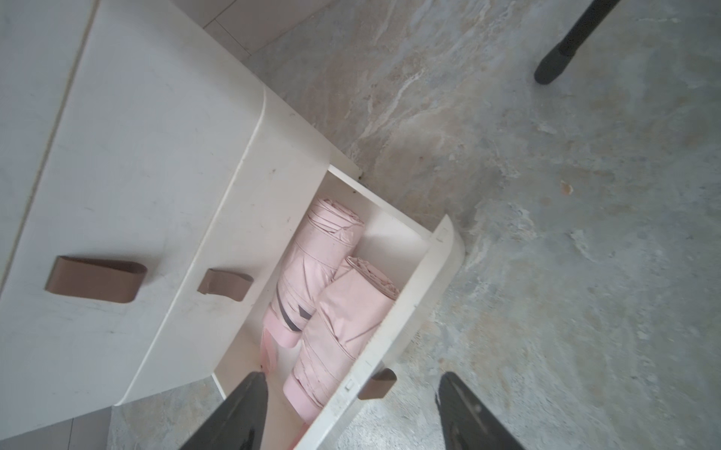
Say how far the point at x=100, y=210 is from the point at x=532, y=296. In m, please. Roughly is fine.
About 0.29 metres.
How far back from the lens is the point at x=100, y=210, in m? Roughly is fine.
About 0.13 metres.
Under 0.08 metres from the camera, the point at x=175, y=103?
No.
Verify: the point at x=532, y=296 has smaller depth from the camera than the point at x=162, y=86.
No.
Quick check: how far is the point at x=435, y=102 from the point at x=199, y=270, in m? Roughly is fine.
About 0.27 metres.
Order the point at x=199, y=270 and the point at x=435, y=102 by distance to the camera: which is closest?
The point at x=199, y=270.
